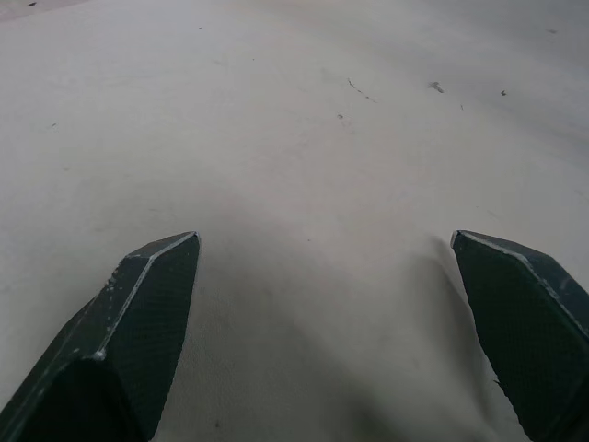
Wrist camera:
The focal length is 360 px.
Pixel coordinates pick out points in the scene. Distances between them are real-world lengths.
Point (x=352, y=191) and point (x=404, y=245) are 2.6 centimetres apart.
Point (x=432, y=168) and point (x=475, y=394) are 7.6 centimetres apart.
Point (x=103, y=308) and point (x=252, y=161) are 7.9 centimetres apart.
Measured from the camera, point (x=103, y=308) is 6.2 centimetres away.
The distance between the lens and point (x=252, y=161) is 13.0 centimetres.
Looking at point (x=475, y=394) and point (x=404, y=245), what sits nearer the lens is point (x=475, y=394).
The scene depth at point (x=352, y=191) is 12.3 centimetres.
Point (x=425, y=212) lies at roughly 11.9 centimetres from the camera.
